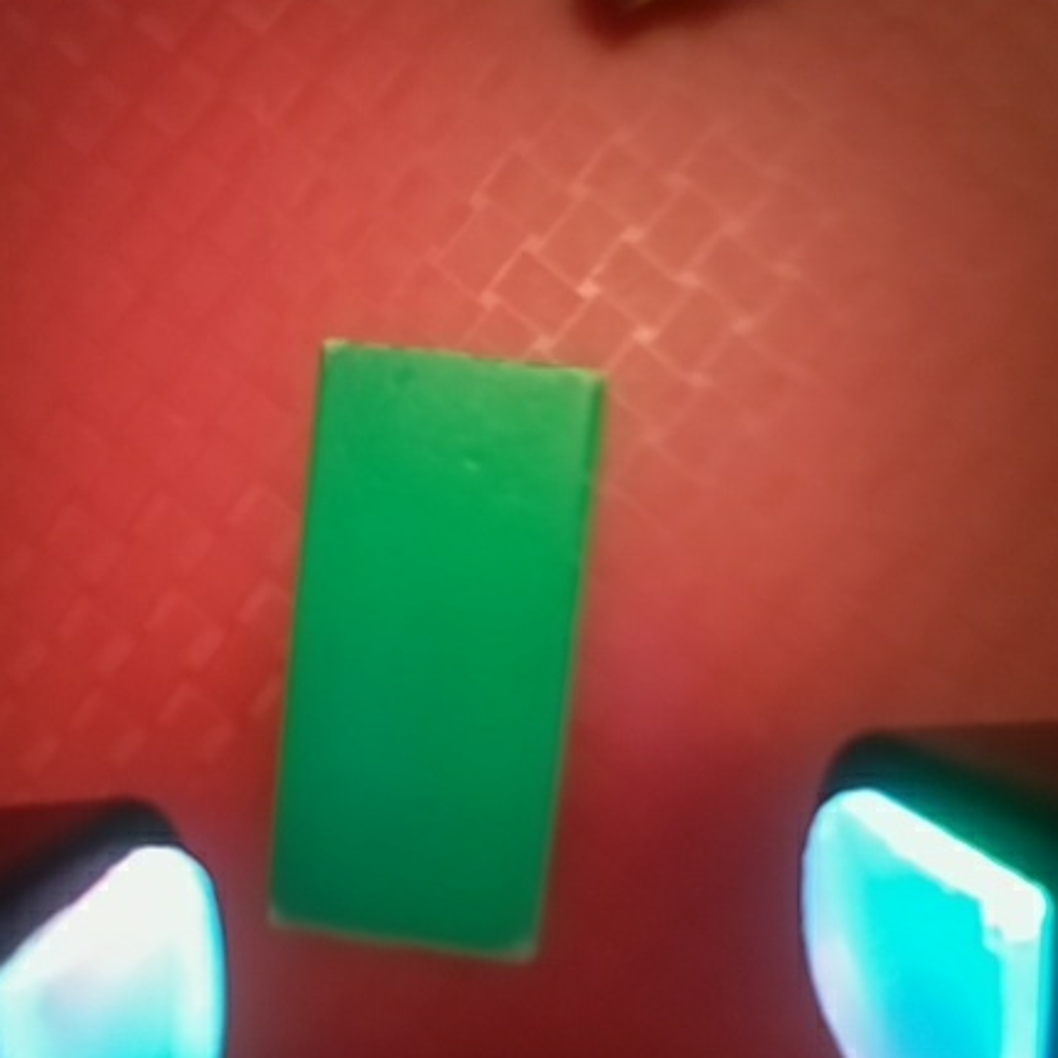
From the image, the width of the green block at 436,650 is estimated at 2.9cm.
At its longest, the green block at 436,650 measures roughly 6.1cm.
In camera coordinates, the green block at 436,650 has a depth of 8.4cm.
